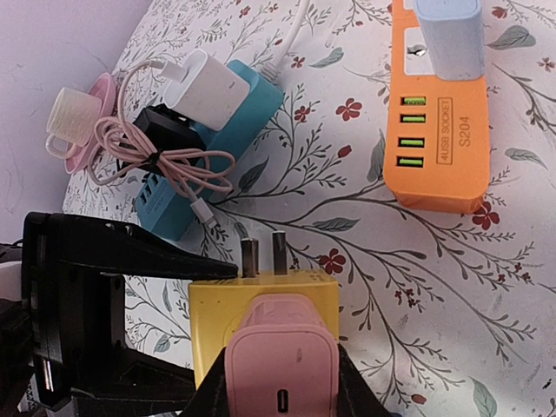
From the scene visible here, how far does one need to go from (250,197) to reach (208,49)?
0.650 feet

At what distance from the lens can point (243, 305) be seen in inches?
4.15

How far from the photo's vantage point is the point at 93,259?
4.23 inches

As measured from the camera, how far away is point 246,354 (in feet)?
0.221

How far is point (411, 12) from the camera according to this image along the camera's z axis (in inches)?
5.20

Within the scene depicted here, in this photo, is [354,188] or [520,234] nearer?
[520,234]

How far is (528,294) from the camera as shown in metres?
0.102

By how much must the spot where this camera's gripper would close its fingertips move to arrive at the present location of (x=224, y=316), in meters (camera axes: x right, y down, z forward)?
(-0.022, -0.011, 0.012)

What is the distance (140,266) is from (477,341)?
0.525 feet

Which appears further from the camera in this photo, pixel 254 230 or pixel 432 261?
pixel 254 230

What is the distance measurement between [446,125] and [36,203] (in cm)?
76.0

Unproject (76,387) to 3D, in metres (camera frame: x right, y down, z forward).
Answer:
(-0.094, 0.084, 0.097)

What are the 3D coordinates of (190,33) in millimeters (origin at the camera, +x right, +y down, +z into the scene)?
(-118, -231, 337)

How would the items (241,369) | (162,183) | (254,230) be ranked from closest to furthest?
(241,369) → (254,230) → (162,183)

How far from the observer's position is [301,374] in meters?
0.067

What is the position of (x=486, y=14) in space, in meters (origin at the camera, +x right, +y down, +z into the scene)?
(0.136, -0.126, 0.132)

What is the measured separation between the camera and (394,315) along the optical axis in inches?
5.49

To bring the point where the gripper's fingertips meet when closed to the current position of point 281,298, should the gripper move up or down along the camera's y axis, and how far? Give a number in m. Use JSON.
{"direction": "up", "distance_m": 0.021}

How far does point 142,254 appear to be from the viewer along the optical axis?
11.4 centimetres

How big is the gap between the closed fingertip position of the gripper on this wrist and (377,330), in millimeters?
72

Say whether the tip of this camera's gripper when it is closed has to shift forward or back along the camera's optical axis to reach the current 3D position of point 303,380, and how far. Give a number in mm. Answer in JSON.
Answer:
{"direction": "back", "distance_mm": 26}

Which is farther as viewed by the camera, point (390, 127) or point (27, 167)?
point (27, 167)

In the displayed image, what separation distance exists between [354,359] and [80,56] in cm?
72.3

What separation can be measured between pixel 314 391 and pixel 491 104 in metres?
0.162

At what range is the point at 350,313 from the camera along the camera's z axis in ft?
0.504

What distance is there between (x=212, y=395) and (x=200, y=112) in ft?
0.533

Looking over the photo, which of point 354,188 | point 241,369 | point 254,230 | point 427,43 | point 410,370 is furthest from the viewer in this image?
point 254,230
